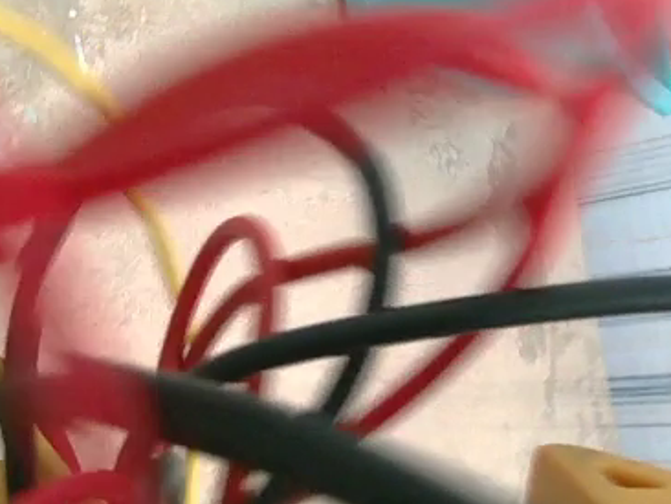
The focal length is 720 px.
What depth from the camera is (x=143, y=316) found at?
0.623ft

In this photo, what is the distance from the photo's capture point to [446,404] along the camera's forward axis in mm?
345

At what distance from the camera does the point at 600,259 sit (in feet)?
2.32

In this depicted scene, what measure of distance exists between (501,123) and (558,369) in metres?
0.17

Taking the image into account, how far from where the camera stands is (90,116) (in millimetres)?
182

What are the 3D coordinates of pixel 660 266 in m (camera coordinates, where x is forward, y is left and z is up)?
(0.680, -0.298, -0.013)

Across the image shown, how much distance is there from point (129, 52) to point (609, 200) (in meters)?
0.60

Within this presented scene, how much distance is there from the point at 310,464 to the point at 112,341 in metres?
0.14

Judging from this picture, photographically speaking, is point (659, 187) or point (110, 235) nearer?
point (110, 235)

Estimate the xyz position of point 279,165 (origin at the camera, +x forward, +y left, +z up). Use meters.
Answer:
(0.256, 0.020, 0.031)

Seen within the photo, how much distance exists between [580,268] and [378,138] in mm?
349

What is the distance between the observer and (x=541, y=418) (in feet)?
1.52

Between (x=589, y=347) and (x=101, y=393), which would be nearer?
(x=101, y=393)

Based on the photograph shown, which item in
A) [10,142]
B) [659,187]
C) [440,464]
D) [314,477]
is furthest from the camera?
[659,187]

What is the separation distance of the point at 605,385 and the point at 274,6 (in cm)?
47.8

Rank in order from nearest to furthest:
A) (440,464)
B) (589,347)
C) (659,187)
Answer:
(440,464) < (589,347) < (659,187)

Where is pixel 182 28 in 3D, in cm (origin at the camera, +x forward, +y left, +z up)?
(22.1, 4.9, 7.1)

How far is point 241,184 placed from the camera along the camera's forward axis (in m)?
0.24

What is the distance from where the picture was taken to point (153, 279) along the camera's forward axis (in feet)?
0.64

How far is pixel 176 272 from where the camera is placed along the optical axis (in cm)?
20.2

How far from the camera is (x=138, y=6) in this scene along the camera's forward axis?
0.673ft

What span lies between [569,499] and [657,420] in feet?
2.16
